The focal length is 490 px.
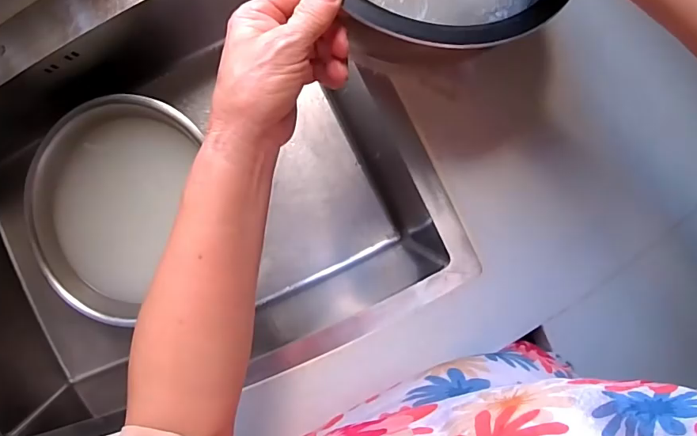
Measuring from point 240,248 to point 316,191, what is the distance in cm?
34.4

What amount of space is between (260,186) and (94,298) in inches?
15.04

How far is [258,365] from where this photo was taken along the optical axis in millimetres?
440

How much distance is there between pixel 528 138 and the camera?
445 millimetres

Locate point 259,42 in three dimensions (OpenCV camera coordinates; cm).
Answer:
(-5.0, -9.7, 25.6)

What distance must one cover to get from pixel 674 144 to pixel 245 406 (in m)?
0.524

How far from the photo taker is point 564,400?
0.781 feet

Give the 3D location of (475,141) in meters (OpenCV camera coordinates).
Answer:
(0.119, -0.069, 0.442)

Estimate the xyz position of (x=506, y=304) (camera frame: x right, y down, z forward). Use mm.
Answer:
(153, 87, 456)

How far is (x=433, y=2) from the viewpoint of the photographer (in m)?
0.365

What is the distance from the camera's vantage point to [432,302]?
0.450 m

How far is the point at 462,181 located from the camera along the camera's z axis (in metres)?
0.443

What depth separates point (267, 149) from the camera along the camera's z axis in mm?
282

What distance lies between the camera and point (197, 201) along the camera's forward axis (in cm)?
26.8

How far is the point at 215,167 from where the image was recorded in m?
0.266
